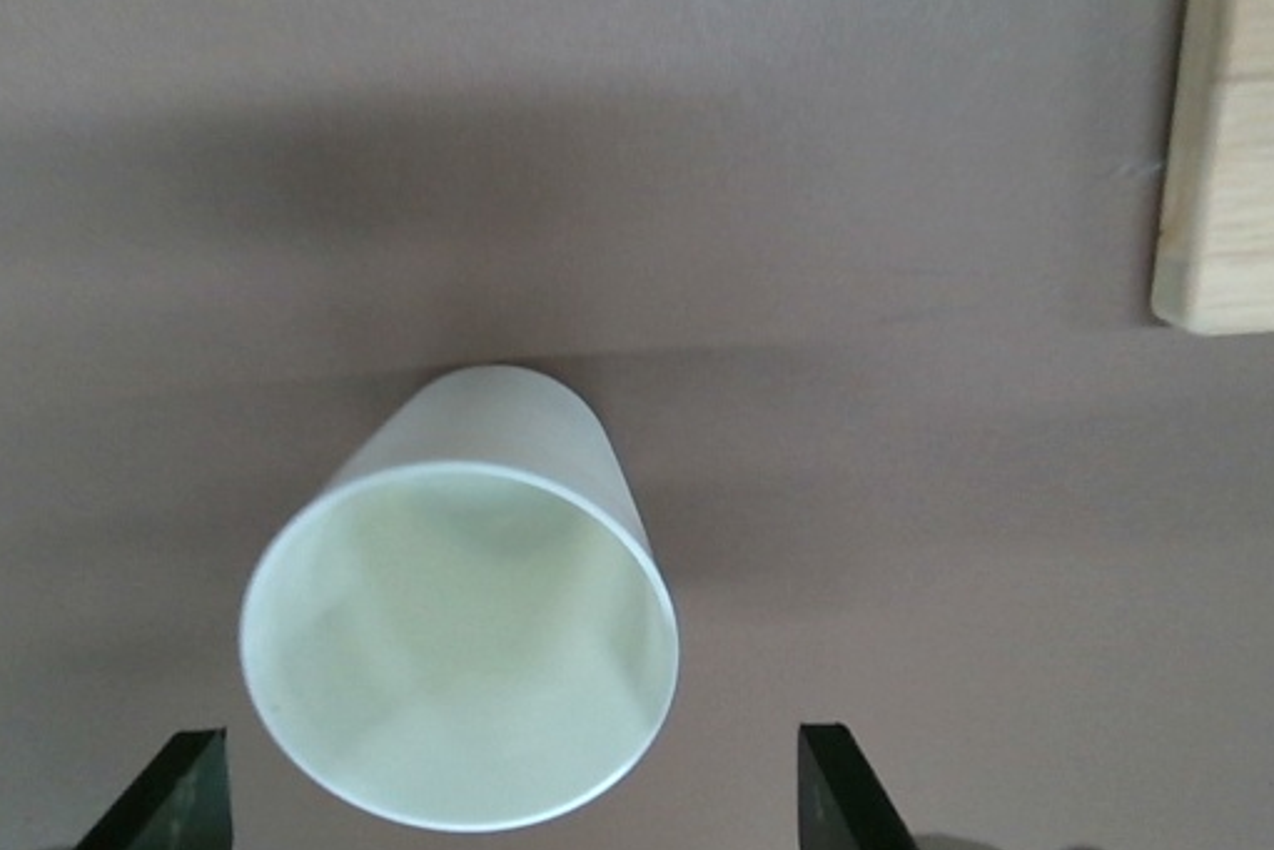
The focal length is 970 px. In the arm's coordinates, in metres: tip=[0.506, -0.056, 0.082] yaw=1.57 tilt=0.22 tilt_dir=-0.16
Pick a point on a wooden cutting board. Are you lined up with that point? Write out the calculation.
Wooden cutting board: pixel (1265, 193)
Spot straight below the gripper: (540, 524)
Error right in the picture: about 0.157 m
Error up in the picture: about 0.081 m
Picture right, in the arm's axes = (cos(yaw), sin(yaw)) = (cos(1.57), sin(1.57)) = (0.001, 1.000)
Picture up, in the arm's axes = (-sin(yaw), cos(yaw)) = (-1.000, 0.001)
Move = error right * picture right + error up * picture up = 0.157 * (0.001, 1.000) + 0.081 * (-1.000, 0.001) = (-0.081, 0.157) m
Target = tip + move = (0.506, -0.056) + (-0.081, 0.157) = (0.425, 0.101) m
Length of the move = sqrt((-0.081)^2 + 0.157^2) = 0.177 m
Lined up (within 0.02 m)? 0.177 >= 0.02, so no
